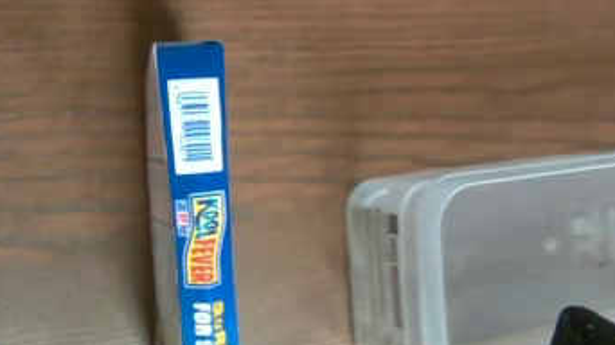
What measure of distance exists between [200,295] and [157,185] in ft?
0.233

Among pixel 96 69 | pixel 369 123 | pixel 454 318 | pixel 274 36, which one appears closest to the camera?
pixel 96 69

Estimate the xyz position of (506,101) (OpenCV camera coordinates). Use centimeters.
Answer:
(12.9, -4.7, 39.1)

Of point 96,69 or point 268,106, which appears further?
point 268,106

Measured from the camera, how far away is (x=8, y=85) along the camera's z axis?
0.274m

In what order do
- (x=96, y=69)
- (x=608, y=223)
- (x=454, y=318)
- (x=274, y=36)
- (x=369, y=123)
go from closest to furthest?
(x=96, y=69) < (x=274, y=36) < (x=369, y=123) < (x=454, y=318) < (x=608, y=223)

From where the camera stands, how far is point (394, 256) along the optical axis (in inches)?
11.44

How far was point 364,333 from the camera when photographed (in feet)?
1.099

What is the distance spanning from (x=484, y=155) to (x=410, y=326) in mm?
154

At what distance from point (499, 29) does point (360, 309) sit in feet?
0.662

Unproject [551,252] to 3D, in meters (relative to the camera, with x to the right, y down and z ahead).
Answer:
(0.162, 0.053, 0.409)

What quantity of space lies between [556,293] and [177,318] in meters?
0.292

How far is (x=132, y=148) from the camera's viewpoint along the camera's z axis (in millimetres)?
298

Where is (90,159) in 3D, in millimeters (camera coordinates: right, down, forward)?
(-111, -7, 291)

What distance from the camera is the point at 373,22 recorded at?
1.151ft

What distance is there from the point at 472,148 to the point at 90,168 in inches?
9.19

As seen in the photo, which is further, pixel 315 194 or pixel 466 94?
pixel 466 94

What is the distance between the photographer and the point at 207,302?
0.213 m

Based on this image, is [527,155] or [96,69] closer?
[96,69]

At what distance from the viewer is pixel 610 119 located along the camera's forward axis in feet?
1.402

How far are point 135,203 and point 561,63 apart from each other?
0.978ft

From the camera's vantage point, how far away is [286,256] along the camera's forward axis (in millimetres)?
334

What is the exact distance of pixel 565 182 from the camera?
412 mm
